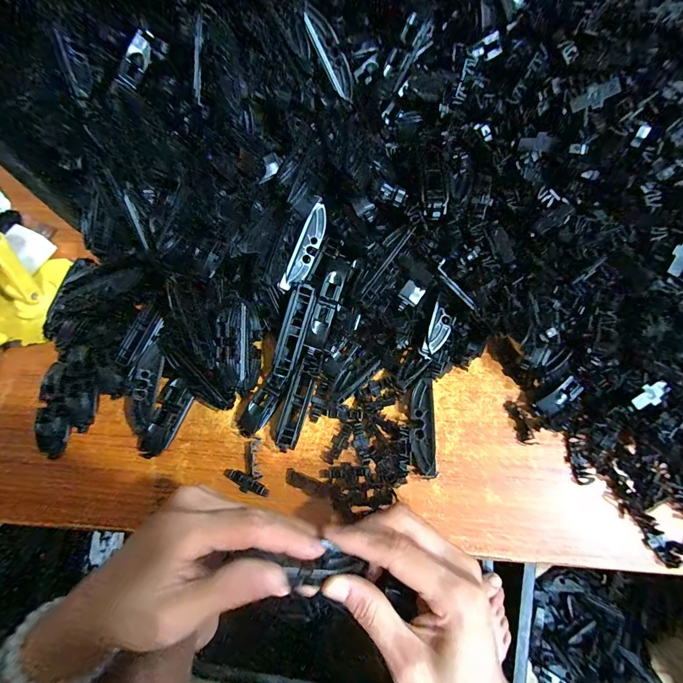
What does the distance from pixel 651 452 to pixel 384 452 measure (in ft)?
0.635

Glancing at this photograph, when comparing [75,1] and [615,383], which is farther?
[75,1]

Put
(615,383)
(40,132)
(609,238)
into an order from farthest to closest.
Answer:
(40,132)
(615,383)
(609,238)

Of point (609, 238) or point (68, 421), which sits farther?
point (68, 421)

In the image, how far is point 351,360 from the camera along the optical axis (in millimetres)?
292

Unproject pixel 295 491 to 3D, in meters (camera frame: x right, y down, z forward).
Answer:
(-0.036, 0.118, 0.271)

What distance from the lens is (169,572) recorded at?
0.163m

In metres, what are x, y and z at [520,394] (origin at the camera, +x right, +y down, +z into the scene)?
(0.149, 0.044, 0.290)

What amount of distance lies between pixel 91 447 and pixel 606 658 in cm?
90.2

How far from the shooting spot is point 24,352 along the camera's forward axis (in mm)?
327

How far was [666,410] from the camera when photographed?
0.814ft

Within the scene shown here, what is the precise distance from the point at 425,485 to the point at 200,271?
25.2 cm

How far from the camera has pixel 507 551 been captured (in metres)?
0.251

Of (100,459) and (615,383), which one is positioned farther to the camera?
(100,459)

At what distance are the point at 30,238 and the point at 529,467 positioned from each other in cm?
49.7

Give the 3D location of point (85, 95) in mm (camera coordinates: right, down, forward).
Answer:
(-223, -214, 306)

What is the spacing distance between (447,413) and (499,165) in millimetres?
191

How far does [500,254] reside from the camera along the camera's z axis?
24.7 cm

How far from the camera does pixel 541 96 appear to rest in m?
0.243

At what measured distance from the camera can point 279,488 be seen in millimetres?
272

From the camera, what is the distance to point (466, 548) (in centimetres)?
25.3

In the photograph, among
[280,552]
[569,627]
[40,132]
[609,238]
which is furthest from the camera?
[569,627]

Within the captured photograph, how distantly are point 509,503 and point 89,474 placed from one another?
33.6 centimetres
